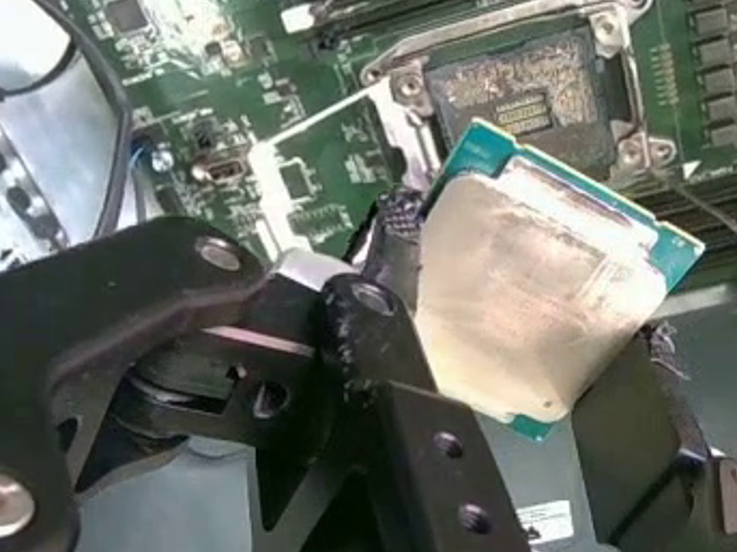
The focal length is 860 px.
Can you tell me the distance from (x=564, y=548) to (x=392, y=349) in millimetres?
176

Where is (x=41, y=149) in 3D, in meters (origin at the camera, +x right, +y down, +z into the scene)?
(-0.127, -0.049, 0.355)

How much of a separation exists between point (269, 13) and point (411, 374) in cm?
23.1

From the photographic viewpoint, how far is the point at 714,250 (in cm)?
32.8

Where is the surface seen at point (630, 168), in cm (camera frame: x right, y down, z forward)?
(9.7, -4.0, 31.3)

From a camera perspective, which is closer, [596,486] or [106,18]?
[596,486]

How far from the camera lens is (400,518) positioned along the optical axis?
0.08m

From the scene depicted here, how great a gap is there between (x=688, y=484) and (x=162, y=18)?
0.25 m

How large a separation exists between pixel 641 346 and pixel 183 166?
232mm

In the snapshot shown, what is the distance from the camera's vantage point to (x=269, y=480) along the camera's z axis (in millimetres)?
109

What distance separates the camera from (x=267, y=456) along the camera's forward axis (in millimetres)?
111

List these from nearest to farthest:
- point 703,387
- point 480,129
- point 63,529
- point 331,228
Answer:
point 63,529
point 480,129
point 703,387
point 331,228

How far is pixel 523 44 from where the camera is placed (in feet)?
0.97

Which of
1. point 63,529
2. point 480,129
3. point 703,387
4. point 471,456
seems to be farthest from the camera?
point 703,387

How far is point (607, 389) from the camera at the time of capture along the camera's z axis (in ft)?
0.48

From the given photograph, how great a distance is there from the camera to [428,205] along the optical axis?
14.0 cm

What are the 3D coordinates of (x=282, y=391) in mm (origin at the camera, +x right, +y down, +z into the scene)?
(-11, 15, 111)

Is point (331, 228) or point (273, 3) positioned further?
point (331, 228)

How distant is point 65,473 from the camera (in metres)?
0.07

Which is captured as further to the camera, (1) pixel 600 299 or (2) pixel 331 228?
(2) pixel 331 228

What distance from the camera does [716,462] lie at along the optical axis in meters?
0.12

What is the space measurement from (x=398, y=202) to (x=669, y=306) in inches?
9.11

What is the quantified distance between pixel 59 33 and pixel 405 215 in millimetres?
235
